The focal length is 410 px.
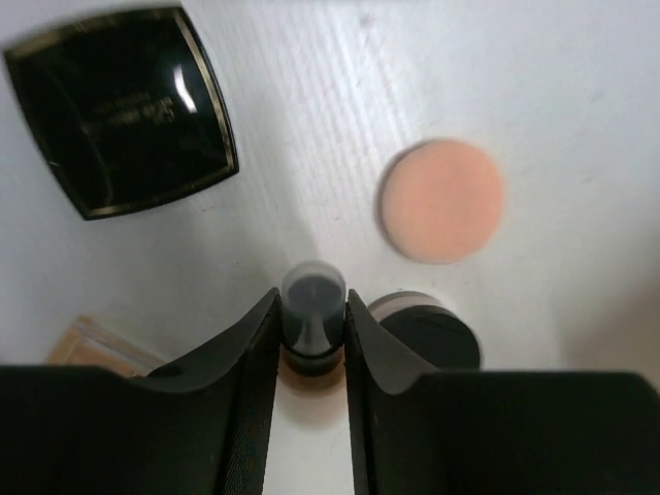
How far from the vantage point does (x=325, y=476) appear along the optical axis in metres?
0.23

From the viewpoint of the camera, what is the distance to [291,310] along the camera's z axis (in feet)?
0.40

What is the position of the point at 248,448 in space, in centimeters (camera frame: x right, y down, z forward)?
(-1.7, 4.1, 8.5)

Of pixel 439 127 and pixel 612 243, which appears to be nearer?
pixel 439 127

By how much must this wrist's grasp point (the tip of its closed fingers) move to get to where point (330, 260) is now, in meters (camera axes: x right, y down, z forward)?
(0.006, -0.013, 0.042)

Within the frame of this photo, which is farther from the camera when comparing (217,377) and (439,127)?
(439,127)

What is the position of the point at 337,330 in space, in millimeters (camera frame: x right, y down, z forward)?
(2, 24, 126)

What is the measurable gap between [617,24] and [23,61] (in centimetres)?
24.7

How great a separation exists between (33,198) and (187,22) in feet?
0.30

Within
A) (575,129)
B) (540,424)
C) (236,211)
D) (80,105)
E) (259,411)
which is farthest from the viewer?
(575,129)

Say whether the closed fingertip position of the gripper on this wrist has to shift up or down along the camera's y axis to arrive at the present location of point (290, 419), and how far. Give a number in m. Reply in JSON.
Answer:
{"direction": "down", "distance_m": 0.070}

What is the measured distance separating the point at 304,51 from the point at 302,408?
0.559 feet

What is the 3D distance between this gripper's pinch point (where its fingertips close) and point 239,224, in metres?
0.05

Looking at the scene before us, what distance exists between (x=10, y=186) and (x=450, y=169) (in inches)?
7.18

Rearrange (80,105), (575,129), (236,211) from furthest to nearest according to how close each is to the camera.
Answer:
(575,129) > (236,211) > (80,105)

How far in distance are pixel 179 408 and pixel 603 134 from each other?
0.769 feet

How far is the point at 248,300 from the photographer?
0.619 feet

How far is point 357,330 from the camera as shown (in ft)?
0.34

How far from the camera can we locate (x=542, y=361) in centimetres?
23.6

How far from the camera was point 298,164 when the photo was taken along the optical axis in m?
0.18

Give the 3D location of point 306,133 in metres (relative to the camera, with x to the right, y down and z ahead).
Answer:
(-0.010, -0.052, 0.174)

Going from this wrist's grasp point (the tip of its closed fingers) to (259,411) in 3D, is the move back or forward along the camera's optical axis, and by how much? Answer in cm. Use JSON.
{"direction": "back", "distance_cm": 5.1}

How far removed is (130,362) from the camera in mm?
180

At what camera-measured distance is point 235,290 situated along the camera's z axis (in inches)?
7.33

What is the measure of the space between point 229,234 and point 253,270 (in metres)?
0.02

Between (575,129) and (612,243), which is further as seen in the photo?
(612,243)

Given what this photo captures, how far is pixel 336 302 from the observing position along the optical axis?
12.0 cm
